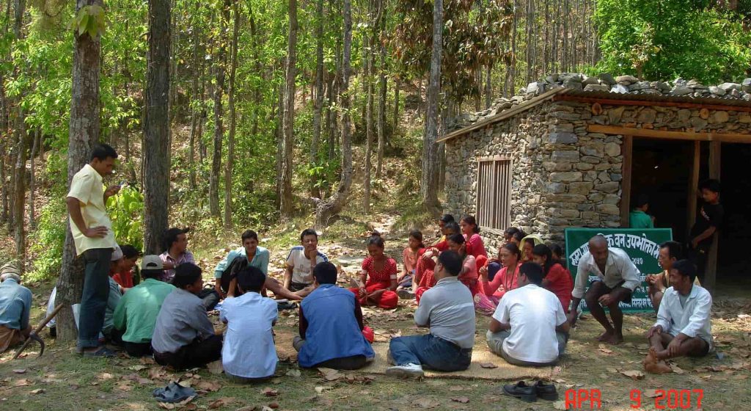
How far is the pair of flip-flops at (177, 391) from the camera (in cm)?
434.4
